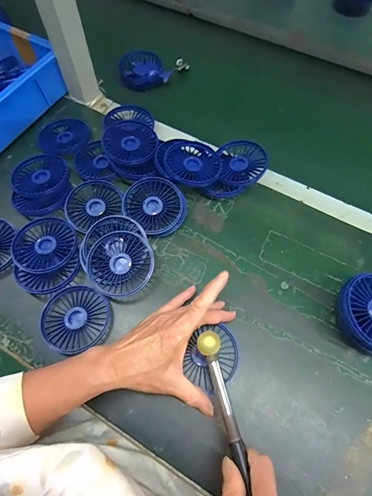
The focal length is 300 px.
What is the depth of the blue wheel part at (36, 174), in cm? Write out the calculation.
Opposite edges: (11, 175), (69, 175)
Real size ≈ 9.3 cm
Size in pixels = 69 − 11 = 58 px
Distance = focal length × real size / size in pixels = 300 × 9.3 / 58 = 48.1 cm
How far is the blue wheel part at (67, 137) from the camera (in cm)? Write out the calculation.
Opposite edges: (37, 137), (90, 137)
Real size ≈ 9.2 cm
Size in pixels = 90 − 37 = 53 px
Distance = focal length × real size / size in pixels = 300 × 9.2 / 53 = 52.1 cm
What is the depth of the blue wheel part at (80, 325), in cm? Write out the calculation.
Opposite edges: (39, 321), (112, 321)
Real size ≈ 9.6 cm
Size in pixels = 112 − 39 = 73 px
Distance = focal length × real size / size in pixels = 300 × 9.6 / 73 = 39.5 cm
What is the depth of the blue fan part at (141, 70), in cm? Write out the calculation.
Opposite edges: (118, 71), (171, 71)
Real size ≈ 10.7 cm
Size in pixels = 171 − 118 = 53 px
Distance = focal length × real size / size in pixels = 300 × 10.7 / 53 = 60.6 cm
